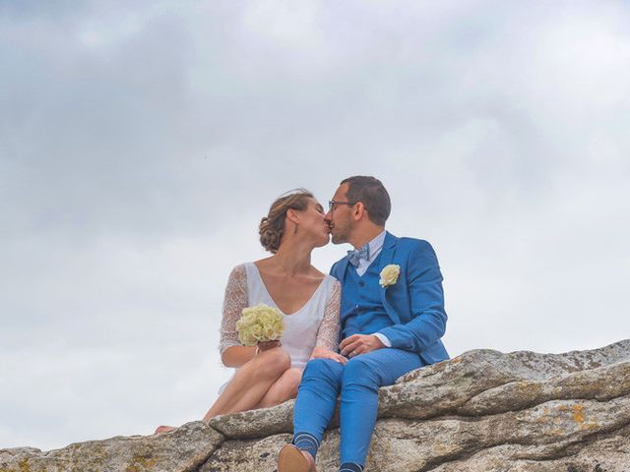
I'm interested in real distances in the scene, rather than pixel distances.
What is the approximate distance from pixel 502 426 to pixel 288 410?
65.6 inches

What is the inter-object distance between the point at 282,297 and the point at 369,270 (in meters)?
0.90

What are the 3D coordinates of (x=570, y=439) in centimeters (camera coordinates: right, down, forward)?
(182, 145, 737)

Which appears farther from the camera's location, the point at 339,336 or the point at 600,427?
the point at 339,336

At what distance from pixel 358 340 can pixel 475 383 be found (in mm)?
1014

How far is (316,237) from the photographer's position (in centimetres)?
980

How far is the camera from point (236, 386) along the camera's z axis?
8.61 metres

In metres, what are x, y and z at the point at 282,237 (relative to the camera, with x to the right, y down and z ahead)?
(-0.32, 0.01, 9.98)

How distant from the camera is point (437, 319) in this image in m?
8.61

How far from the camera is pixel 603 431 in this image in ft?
24.2

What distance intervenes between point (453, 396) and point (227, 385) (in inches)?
78.7

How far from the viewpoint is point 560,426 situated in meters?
7.45

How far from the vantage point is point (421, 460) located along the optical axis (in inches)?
301

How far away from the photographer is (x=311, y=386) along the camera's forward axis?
768cm

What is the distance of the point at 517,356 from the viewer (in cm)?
847

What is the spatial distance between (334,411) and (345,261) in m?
2.21

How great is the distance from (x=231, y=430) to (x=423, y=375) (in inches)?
63.1

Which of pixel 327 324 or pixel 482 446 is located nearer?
pixel 482 446

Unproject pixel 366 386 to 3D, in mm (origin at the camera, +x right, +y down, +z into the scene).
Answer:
(385, 1126, 7688)

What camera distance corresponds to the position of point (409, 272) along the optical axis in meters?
9.02
